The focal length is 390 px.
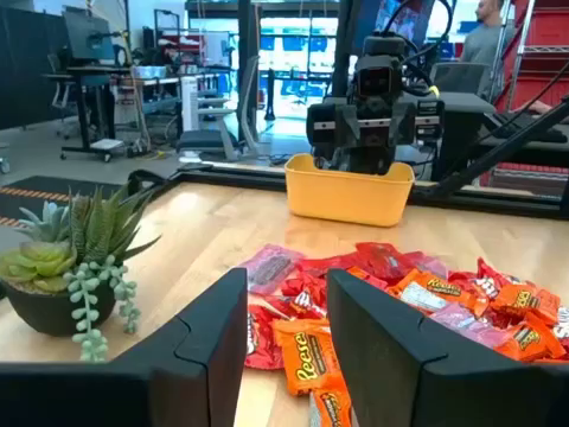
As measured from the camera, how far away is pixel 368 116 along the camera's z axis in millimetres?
549

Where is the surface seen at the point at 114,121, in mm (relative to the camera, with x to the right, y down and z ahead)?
(-1870, -1009, 4096)

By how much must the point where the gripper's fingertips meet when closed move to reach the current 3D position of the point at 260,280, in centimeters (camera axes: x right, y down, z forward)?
(-3.1, 5.5, 32.0)

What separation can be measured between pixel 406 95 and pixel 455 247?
230 millimetres

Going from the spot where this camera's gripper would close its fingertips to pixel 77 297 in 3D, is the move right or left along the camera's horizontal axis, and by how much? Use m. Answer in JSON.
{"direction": "left", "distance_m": 0.174}

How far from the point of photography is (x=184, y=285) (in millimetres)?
411

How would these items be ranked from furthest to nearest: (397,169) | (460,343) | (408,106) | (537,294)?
(397,169) → (408,106) → (537,294) → (460,343)

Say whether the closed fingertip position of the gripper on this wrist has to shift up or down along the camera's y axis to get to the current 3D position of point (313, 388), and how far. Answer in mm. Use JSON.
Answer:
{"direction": "down", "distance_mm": 108}

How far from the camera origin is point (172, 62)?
12.852ft

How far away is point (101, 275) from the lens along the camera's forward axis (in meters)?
0.32

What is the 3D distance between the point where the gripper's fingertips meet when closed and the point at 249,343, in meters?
0.23

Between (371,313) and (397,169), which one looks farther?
(397,169)

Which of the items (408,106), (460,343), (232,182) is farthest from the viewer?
(232,182)

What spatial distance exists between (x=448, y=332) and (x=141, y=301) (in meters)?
0.36

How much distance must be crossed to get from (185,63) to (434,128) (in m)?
3.80

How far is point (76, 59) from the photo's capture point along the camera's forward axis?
11.424 feet

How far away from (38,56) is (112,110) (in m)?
1.03

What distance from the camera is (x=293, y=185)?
617 mm

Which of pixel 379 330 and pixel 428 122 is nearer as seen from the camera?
pixel 379 330

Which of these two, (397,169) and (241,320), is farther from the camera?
(397,169)

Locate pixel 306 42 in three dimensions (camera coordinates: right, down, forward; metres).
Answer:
(0.185, -1.499, 3.381)

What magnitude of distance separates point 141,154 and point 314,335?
3956mm

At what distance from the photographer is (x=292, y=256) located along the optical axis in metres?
0.48

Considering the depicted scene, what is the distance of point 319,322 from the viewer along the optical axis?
332 millimetres

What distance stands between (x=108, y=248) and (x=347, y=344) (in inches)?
11.69

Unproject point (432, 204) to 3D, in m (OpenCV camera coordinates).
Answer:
(0.275, -0.017, 0.738)

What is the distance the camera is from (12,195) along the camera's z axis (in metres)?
2.81
